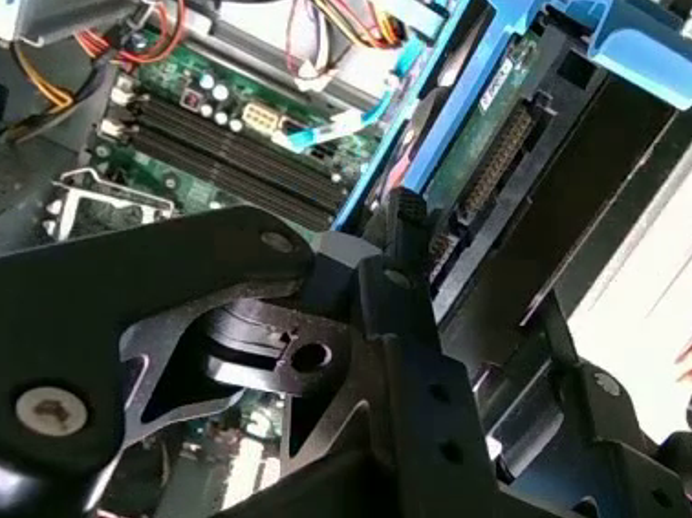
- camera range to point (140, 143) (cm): 45.1
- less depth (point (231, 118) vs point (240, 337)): point (240, 337)
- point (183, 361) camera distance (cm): 10.8
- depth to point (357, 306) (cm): 11.4
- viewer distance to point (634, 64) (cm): 11.5
